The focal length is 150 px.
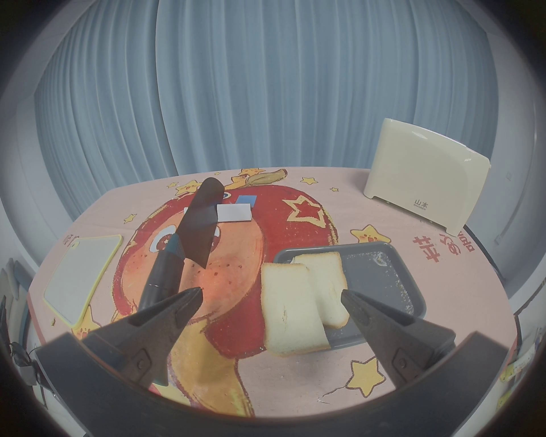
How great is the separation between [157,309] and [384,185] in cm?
35.0

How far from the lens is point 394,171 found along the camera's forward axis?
0.711 ft

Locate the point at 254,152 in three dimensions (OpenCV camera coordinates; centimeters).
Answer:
(-11.2, -40.5, 86.3)

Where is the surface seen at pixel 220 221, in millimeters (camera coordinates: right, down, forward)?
(-83, 5, 231)

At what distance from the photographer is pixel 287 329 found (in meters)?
0.089

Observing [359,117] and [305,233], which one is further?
[359,117]

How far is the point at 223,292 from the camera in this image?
145 mm

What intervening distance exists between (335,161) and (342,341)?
0.979 metres

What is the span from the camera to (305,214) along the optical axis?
0.798 feet

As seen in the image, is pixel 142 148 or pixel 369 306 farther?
pixel 142 148

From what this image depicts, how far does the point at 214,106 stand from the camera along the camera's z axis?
70.5 centimetres

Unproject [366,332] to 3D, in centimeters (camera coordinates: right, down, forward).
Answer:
(5.5, 6.7, 6.4)

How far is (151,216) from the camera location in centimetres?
26.0

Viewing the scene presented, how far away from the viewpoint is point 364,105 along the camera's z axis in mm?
636

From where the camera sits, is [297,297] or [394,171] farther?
[394,171]

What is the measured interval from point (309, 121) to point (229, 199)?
28.82 inches

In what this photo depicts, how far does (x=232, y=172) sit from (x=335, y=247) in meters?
0.355

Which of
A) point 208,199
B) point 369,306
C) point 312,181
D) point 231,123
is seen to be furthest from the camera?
point 231,123

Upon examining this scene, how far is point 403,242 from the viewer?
0.178m

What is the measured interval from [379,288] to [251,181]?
32.4cm

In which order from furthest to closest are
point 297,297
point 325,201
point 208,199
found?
point 325,201 > point 208,199 > point 297,297

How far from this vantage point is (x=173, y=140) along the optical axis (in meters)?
0.759

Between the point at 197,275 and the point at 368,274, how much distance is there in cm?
20.1
